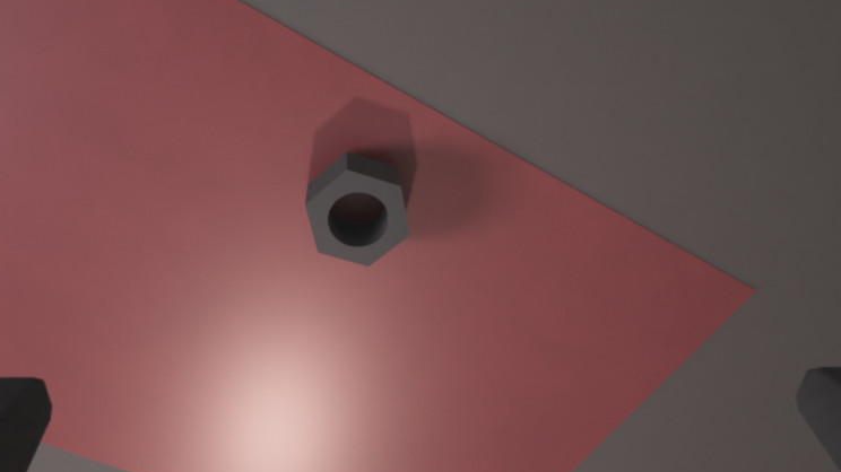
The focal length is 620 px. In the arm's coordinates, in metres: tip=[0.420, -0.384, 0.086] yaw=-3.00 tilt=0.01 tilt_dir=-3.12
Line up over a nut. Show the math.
Nut: at (361, 235)
Spot straight below the gripper: (380, 114)
Offset right in the picture ≈ -0.007 m
Offset up in the picture ≈ -0.040 m
Picture right, in the arm's axes = (cos(yaw), sin(yaw)) = (cos(-3.00), sin(-3.00)) = (-0.990, -0.141)
Picture up, in the arm's axes = (-sin(yaw), cos(yaw)) = (0.141, -0.990)
Move = offset right × picture right + offset up × picture up = -0.007 × (-0.990, -0.141) + (-0.040) × (0.141, -0.990) = (0.001, 0.041) m
New position = tip + move = (0.420, -0.384) + (0.001, 0.041) = (0.421, -0.343) m
Distance to move = √(0.001² + 0.041²) = 0.041 m
Lined up before the move (within 0.02 m)? 0.041 ≥ 0.02, so no
